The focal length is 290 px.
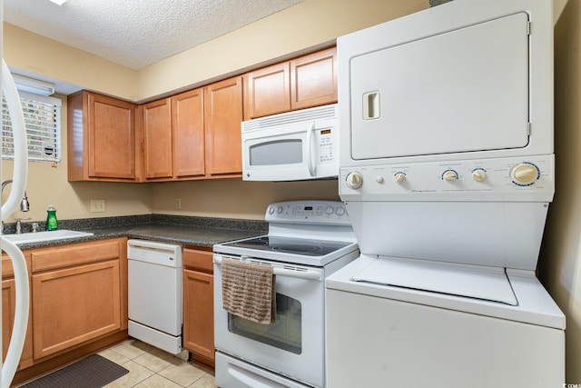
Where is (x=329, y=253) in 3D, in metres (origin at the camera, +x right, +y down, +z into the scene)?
(0.20, 0.31, 1.48)

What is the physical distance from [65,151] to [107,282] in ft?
4.06

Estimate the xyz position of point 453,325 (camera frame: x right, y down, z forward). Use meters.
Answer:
(0.47, 0.38, 0.84)

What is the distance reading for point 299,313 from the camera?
1.48 metres

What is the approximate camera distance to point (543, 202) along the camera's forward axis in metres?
0.92

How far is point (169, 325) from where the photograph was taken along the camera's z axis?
2.06 metres

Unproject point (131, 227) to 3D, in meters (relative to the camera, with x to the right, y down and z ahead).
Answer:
(-1.54, 0.32, 2.80)

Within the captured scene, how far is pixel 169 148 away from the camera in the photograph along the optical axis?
2600mm

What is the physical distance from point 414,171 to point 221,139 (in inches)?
61.6

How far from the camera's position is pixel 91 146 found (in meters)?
2.46

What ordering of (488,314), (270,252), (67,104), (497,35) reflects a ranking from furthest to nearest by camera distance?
(67,104), (270,252), (497,35), (488,314)

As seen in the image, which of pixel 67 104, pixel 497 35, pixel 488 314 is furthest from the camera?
pixel 67 104

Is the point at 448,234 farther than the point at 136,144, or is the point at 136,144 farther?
the point at 136,144

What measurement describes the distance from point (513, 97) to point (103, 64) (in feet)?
9.67

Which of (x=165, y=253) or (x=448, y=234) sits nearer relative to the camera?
(x=448, y=234)

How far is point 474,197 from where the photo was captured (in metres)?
1.01

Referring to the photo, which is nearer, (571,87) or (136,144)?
(571,87)

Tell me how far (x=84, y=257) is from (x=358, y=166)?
2036mm

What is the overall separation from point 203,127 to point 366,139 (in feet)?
5.17

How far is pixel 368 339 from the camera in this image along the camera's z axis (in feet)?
3.15

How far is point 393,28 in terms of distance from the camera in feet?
3.71

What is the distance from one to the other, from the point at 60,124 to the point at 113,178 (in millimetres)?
618

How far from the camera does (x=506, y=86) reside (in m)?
0.95
